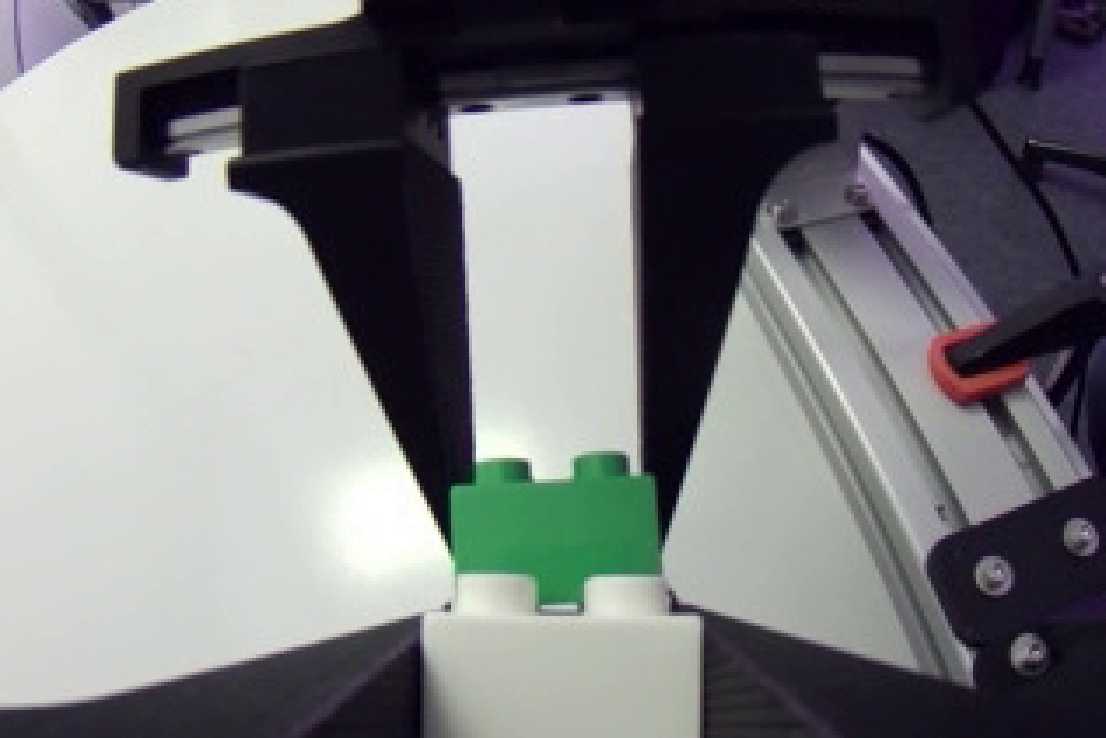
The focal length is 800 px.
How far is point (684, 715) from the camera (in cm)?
8.7
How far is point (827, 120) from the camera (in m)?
0.110
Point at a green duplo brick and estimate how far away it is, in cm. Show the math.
Position in the image: (565, 529)
Edges: (452, 536), (654, 523)
Size in pixels = √((654 - 452)² + (536 - 523)²) = 202 px
True size ≈ 3.2 cm
Depth = focal length · true size / size in pixels = 800 · 3.2 / 202 = 12.7 cm
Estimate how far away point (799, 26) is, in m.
0.122
